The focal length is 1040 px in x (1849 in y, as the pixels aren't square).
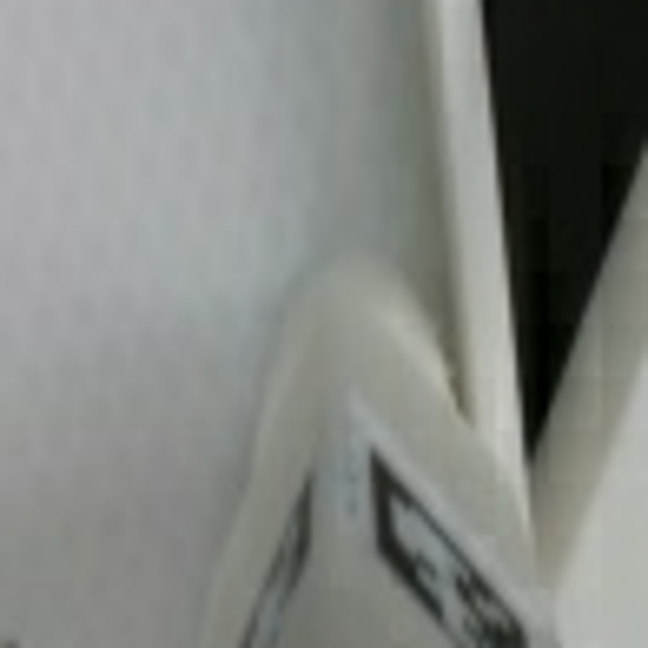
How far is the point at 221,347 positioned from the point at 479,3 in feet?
0.186

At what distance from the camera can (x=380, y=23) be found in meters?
0.178

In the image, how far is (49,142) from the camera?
0.591 feet

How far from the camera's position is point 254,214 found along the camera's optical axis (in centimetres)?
18.2

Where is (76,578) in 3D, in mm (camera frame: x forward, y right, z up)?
(191, -44, -25)

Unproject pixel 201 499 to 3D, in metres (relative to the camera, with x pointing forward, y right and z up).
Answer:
(0.188, -0.022, -0.017)

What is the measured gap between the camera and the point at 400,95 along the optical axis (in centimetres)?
17.9

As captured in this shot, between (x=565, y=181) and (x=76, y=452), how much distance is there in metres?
0.091

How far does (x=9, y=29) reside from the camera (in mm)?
178

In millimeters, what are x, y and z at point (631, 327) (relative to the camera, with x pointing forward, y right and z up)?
(167, 50, 0)

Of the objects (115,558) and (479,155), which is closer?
(479,155)

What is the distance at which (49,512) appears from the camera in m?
0.189

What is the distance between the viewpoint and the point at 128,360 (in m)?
0.186

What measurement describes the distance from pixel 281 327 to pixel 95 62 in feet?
0.132

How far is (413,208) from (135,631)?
0.065m

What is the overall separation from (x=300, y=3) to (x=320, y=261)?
0.025m

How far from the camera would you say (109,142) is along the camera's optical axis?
0.591ft

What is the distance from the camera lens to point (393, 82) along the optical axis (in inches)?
7.04

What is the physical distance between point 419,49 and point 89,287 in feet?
0.202
